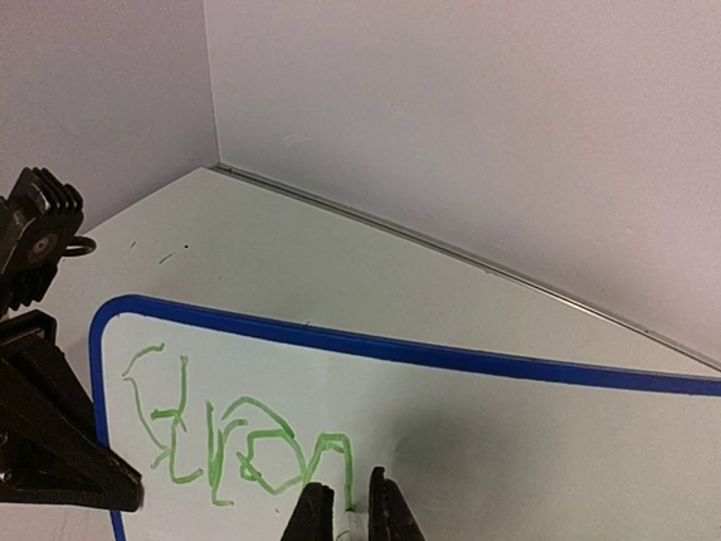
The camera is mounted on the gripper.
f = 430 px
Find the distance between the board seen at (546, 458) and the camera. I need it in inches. 4.9in
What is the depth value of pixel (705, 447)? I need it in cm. 11.5cm
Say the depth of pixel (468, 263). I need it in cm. 49.1cm
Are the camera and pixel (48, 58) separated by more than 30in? no
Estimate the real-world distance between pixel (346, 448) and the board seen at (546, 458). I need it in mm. 66mm
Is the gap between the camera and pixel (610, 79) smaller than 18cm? no
